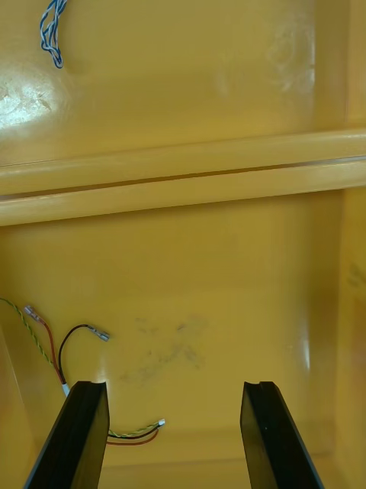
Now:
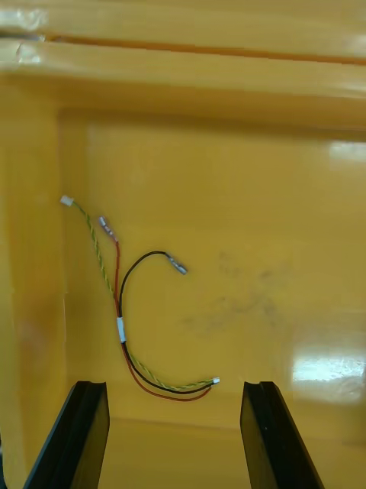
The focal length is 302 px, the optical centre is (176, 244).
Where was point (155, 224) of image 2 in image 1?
[74, 303]
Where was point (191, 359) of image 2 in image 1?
[134, 408]
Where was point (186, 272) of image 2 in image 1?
[108, 338]
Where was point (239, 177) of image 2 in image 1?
[134, 253]
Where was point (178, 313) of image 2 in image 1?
[113, 372]
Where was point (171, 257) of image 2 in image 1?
[93, 328]
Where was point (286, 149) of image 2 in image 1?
[167, 224]
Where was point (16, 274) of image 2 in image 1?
out of view
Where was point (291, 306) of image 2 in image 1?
[209, 349]
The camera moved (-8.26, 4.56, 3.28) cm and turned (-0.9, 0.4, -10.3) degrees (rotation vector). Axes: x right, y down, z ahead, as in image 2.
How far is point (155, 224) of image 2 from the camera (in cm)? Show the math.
In image 1: (74, 303)
Lens distortion: small
Corrected for the turn = (74, 303) rotated by (0.9, -0.4, 10.3) degrees = (63, 279)
Disparity in x = 63 − 155 = -92 px
Pixels from centre = 63 − 176 = -113 px
Depth = (focal length × move right − pixels from centre × move ahead) ÷ disparity = (302 × (-8.26) − (-113) × 3.28) ÷ (-92) = (-2494.52 − (-370.64)) ÷ (-92) = -2123.88 ÷ (-92) = 23.1 cm
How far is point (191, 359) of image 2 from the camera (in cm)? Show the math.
In image 1: (134, 408)
Lens distortion: small
Corrected for the turn = (134, 408) rotated by (0.9, -0.4, 10.3) degrees = (104, 392)
Disparity in x = 104 − 191 = -87 px
Pixels from centre = 104 − 176 = -72 px
Depth = (focal length × move right − pixels from centre × move ahead) ÷ disparity = (302 × (-8.26) − (-72) × 3.28) ÷ (-87) = (-2494.52 − (-236.16)) ÷ (-87) = -2258.36 ÷ (-87) = 26.0 cm
